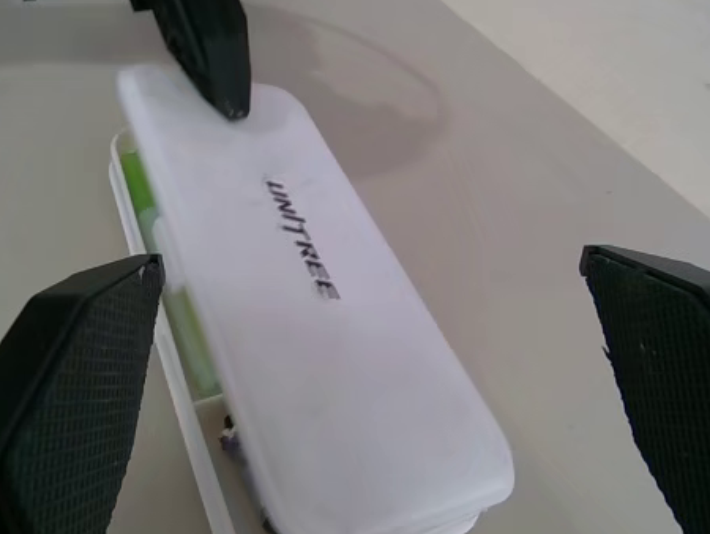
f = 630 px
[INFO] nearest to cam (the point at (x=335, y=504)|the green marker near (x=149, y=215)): The point at (x=335, y=504).
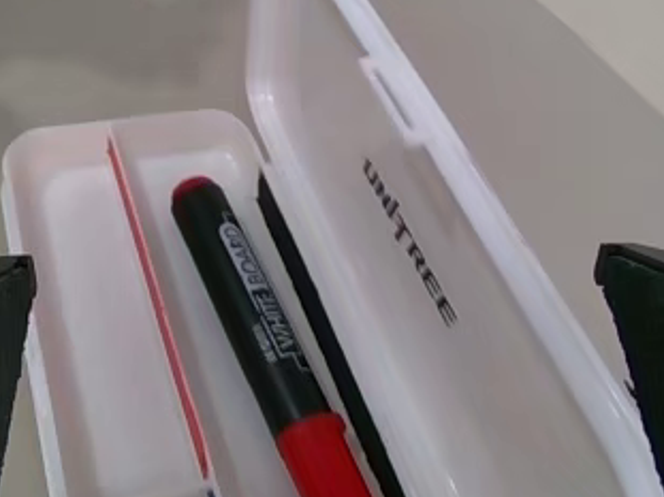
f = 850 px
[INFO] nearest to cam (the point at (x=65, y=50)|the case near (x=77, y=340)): The case near (x=77, y=340).
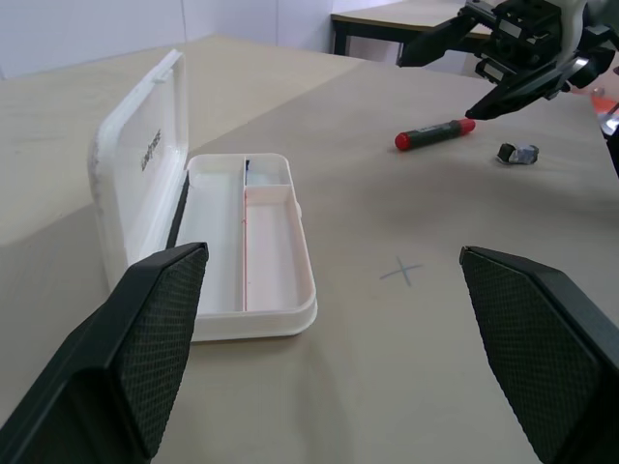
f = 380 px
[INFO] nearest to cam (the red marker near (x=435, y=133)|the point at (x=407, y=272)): The point at (x=407, y=272).
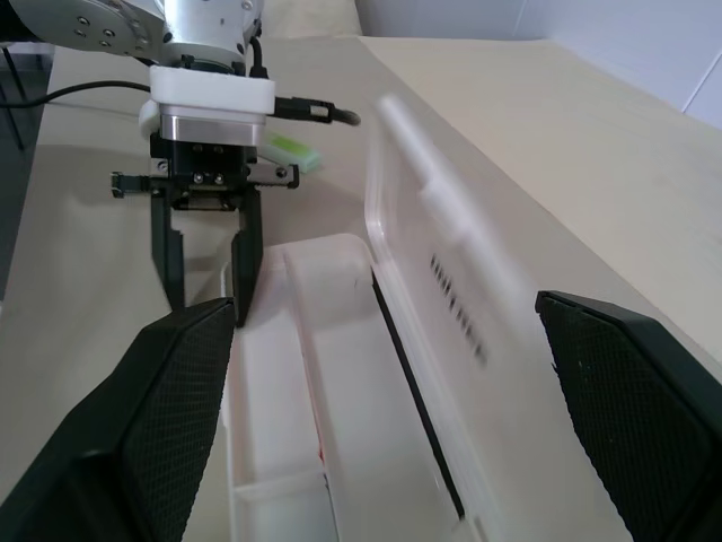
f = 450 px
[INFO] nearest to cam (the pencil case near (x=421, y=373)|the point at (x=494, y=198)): The pencil case near (x=421, y=373).
